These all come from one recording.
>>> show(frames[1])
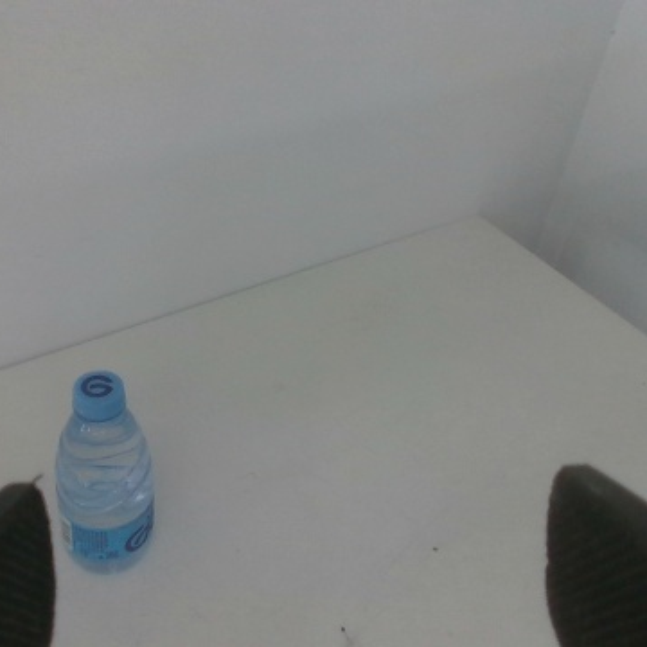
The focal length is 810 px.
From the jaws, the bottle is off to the left as seen in the photo.
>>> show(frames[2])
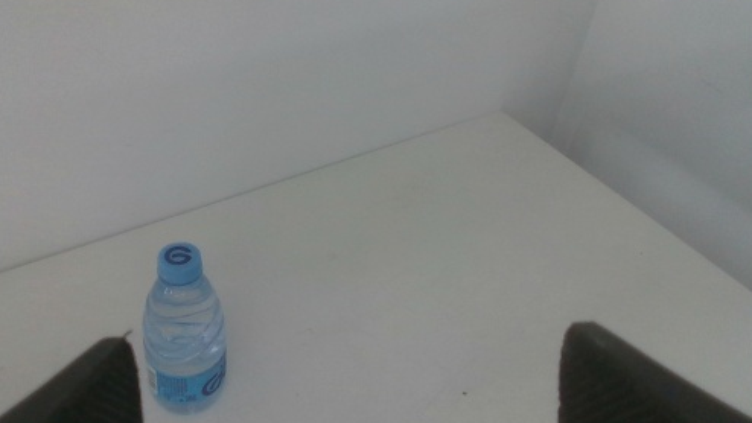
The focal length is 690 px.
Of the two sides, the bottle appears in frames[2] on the left.
